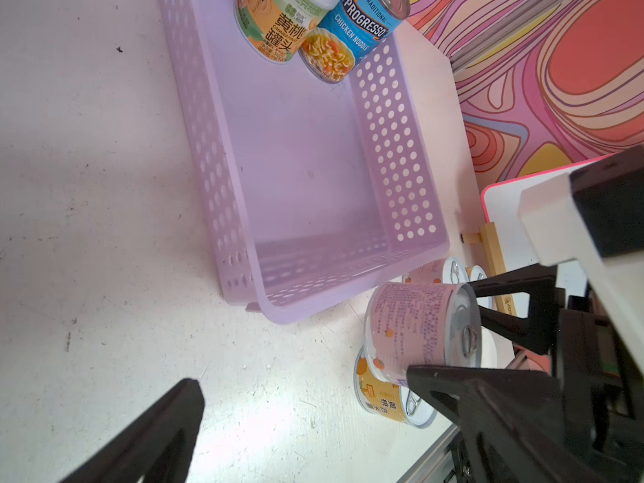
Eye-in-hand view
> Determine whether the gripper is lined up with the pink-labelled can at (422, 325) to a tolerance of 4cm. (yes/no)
No.
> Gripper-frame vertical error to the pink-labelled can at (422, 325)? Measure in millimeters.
Shift 37mm down.
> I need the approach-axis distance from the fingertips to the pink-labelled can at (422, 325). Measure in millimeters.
71mm ahead.
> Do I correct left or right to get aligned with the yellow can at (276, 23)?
Left, as far as I can tell.
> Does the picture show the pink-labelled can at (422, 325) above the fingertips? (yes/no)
Yes.
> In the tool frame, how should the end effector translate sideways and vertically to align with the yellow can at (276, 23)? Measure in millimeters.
Go 53mm left and 145mm up.
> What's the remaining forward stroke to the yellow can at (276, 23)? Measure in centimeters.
It's 26.7cm.
